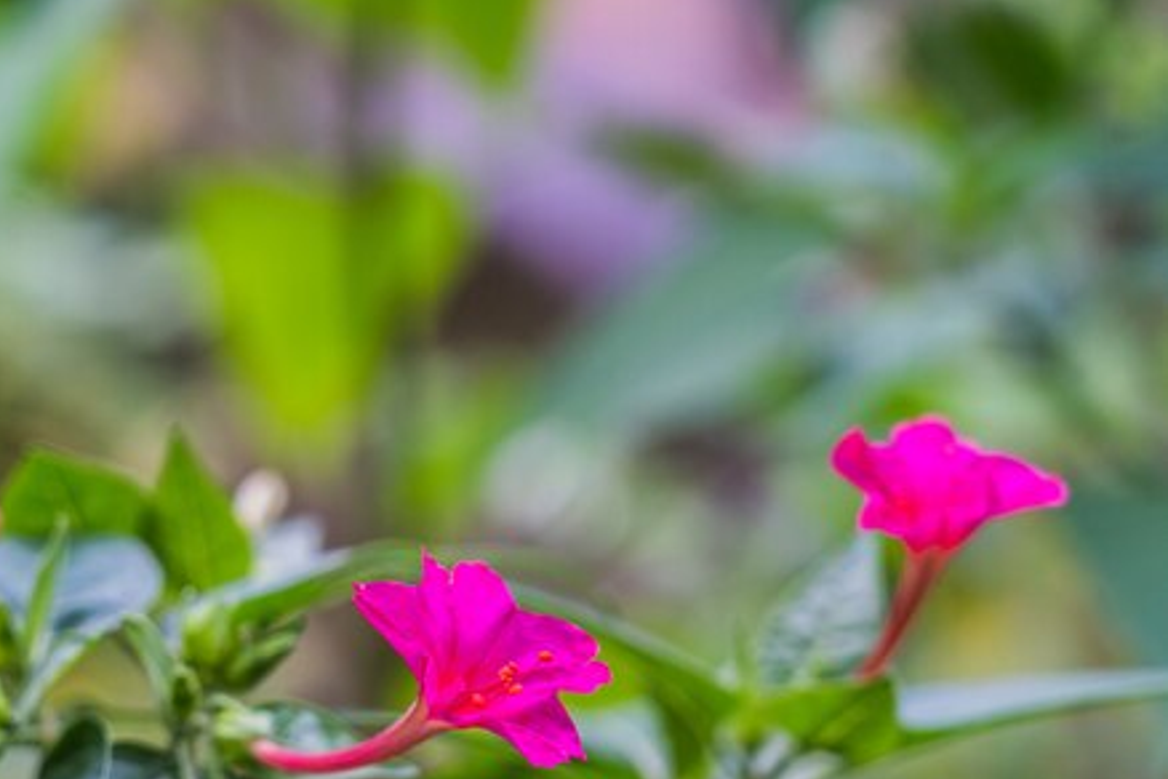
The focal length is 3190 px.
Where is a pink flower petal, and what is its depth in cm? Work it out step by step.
Location: (937, 484)
Edges: (833, 465), (1065, 497)
Span in the image = √((1065 − 833)² + (497 − 465)²) = 234 px
Real span ≈ 2.9 cm
Depth = focal length × real span / span in the image = 3190 × 2.9 / 234 = 39.5 cm
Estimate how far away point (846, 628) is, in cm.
43.9
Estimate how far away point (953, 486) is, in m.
0.391
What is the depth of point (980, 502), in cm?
39.2
